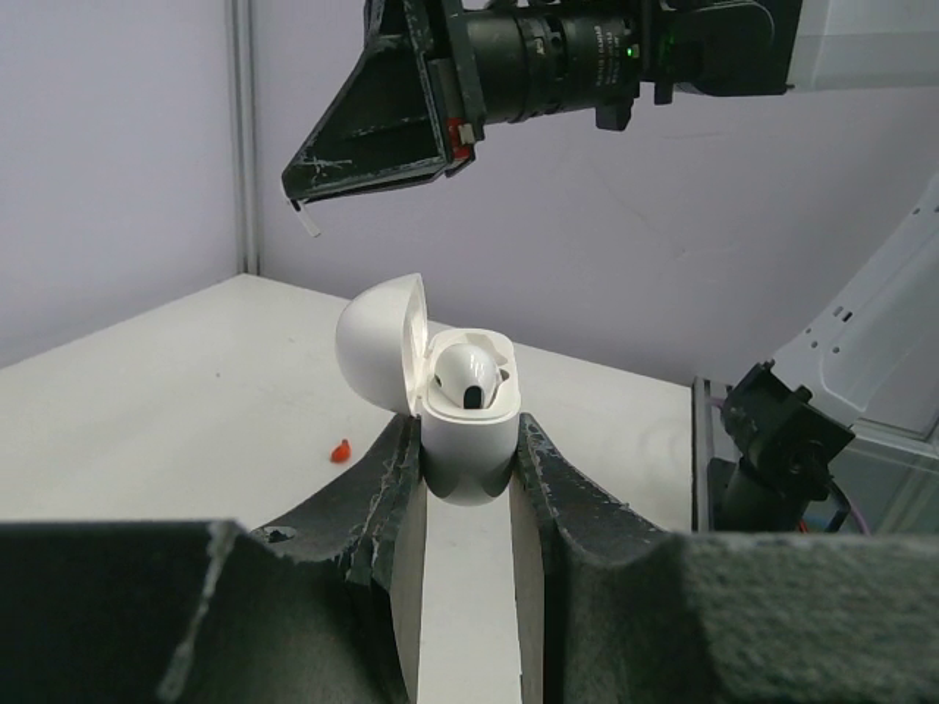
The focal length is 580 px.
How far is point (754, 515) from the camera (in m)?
0.476
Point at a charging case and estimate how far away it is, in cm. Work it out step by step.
Pixel: (386, 352)
Opposite edges: (371, 287), (510, 466)
Size in the image = √((510 - 371)² + (466 - 287)²) = 227 px
Actual size ≈ 4.7 cm
Depth = focal length × actual size / size in the image = 580 × 4.7 / 227 = 12.0 cm
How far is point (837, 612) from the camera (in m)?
0.031
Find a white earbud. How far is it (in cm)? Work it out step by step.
Pixel: (467, 374)
Opposite edges: (436, 363), (496, 388)
Size in the image = √((496 - 436)² + (388 - 363)²) = 65 px
Actual size ≈ 1.3 cm
Depth = focal length × actual size / size in the image = 580 × 1.3 / 65 = 11.6 cm
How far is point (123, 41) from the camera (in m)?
0.657
